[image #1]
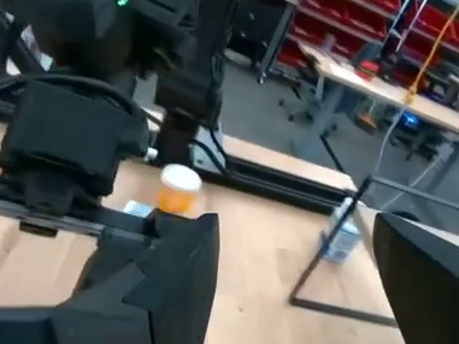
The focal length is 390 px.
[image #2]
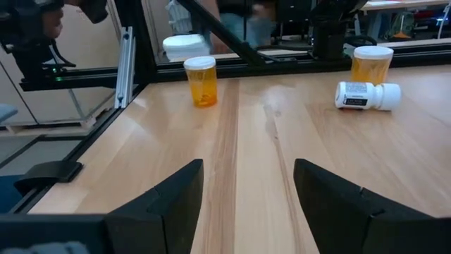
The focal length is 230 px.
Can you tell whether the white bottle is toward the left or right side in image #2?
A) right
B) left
A
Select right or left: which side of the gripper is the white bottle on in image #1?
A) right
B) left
A
